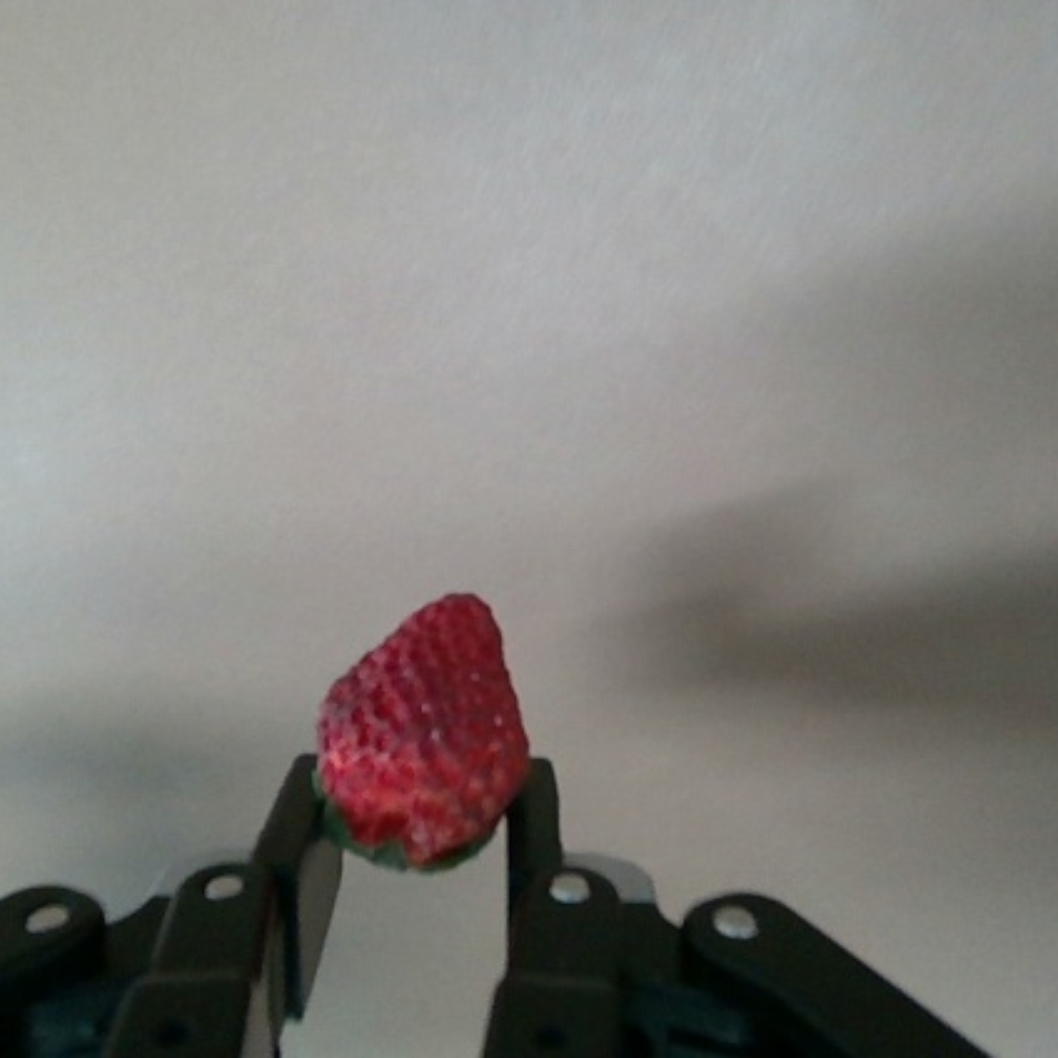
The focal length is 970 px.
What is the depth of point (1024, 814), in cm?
20.9
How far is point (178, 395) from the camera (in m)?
0.28
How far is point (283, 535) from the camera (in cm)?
27.4
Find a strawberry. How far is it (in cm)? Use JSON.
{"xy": [420, 727], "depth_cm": 13.6}
